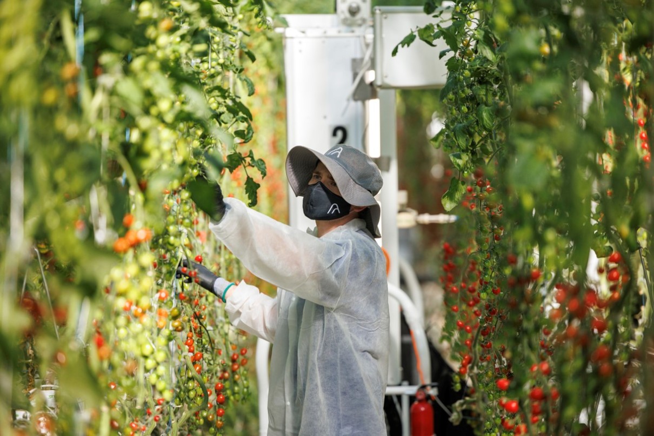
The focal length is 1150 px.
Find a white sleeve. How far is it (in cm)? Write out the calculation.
Pixel: (284, 254)
Endpoints: (221, 220), (342, 286)
Apparent size = √((342 - 221)² + (286 - 220)²) = 138 px
Actual size ≈ 44.9 cm
Distance = focal length · actual size / apparent size = 1150 · 44.9 / 138 = 374.2 cm
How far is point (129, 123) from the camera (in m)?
2.92
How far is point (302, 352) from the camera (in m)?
3.96
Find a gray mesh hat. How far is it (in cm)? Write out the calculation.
Pixel: (343, 174)
Endpoints: (289, 151), (380, 209)
Apparent size = √((380 - 289)² + (209 - 151)²) = 108 px
Actual size ≈ 38.9 cm
Distance = focal length · actual size / apparent size = 1150 · 38.9 / 108 = 414.2 cm
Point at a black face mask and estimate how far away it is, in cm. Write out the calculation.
Pixel: (324, 203)
Endpoints: (304, 196), (349, 212)
Apparent size = √((349 - 304)² + (212 - 196)²) = 48 px
Actual size ≈ 16.9 cm
Distance = focal length · actual size / apparent size = 1150 · 16.9 / 48 = 404.9 cm
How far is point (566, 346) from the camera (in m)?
2.92
